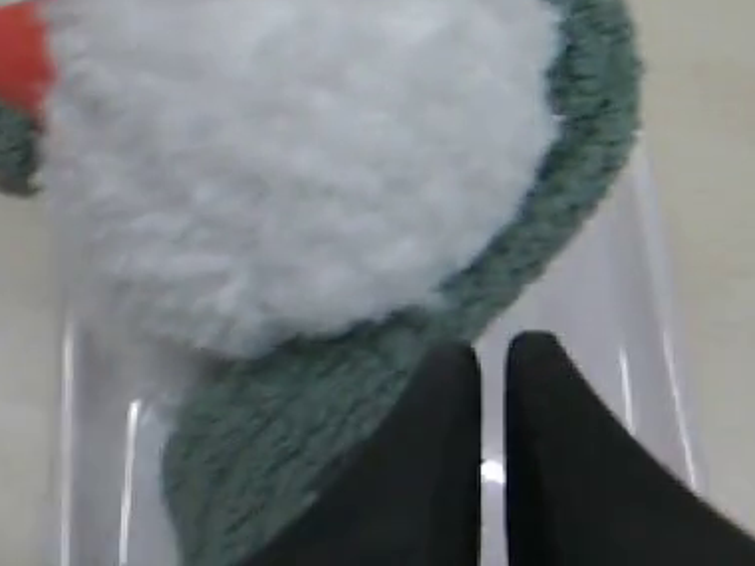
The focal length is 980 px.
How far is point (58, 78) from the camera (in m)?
0.164
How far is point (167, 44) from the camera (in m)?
0.160
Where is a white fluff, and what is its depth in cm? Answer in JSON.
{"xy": [302, 22], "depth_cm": 16.5}
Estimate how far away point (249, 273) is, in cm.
17.7
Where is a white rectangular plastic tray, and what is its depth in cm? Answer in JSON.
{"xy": [603, 298], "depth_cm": 34.1}
